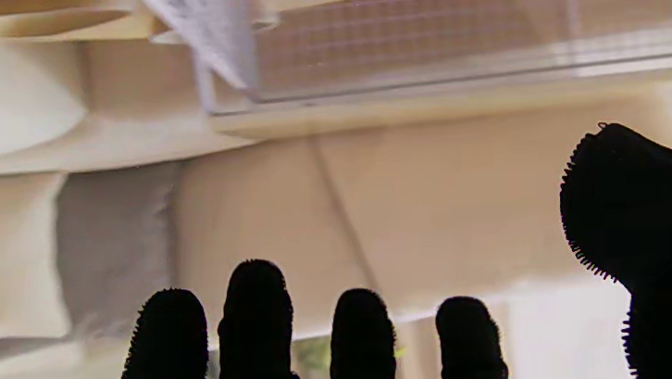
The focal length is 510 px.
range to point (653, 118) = 540 mm
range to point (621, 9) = 526 mm
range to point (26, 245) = 566 mm
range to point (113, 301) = 570 mm
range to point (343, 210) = 547 mm
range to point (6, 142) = 561 mm
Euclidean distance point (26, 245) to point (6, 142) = 106 mm
